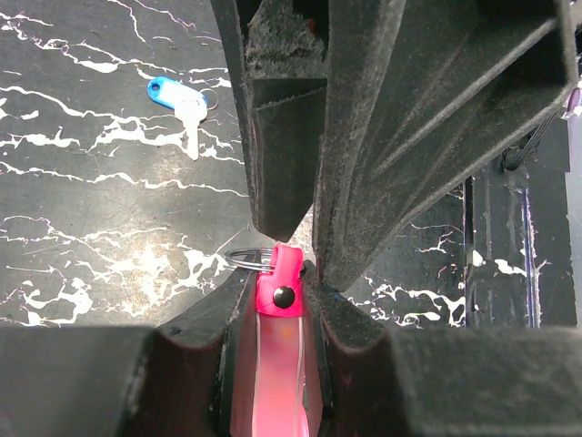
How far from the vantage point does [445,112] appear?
0.257 feet

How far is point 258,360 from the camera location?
0.118 metres

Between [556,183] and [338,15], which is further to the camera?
[556,183]

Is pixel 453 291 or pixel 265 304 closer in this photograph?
pixel 265 304

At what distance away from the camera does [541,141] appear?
384 mm

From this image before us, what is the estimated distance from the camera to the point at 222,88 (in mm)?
304

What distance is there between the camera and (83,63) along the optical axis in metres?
0.278

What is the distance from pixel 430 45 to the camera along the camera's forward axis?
0.076m

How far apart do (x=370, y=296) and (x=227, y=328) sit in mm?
243

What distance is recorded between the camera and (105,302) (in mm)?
249

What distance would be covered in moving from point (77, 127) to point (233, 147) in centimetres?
11.8

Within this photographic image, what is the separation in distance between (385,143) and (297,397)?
3.47 inches

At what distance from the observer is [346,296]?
0.295 meters

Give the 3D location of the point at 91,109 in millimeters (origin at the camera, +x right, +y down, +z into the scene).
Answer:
(-149, -86, 273)

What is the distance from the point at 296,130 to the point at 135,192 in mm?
197

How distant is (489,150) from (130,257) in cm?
24.0

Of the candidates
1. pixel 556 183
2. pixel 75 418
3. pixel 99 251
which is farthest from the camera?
pixel 556 183

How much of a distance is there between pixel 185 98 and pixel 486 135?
25.1cm

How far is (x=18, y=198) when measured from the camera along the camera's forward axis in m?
0.248

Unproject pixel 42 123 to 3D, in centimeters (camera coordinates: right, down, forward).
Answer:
(-18.0, -7.2, 26.2)

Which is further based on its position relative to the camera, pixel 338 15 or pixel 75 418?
pixel 338 15

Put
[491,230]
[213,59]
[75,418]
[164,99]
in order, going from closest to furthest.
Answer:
[75,418] < [164,99] < [213,59] < [491,230]

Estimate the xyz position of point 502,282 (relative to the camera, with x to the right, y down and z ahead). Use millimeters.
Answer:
(209, 59, 339)
